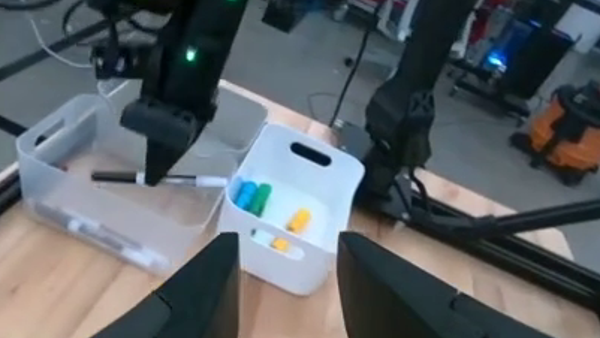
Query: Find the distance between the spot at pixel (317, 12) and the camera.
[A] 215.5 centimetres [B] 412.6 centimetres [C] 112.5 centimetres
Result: B
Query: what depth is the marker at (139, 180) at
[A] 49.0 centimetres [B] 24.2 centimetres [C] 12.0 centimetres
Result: A
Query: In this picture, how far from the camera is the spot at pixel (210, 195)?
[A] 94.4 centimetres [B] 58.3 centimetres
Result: B
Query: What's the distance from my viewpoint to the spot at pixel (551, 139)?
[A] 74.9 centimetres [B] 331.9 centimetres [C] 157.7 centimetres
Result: B
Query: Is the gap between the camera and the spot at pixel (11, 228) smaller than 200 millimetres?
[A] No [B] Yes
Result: A
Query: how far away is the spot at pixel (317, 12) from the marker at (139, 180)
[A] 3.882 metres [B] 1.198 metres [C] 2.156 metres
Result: A
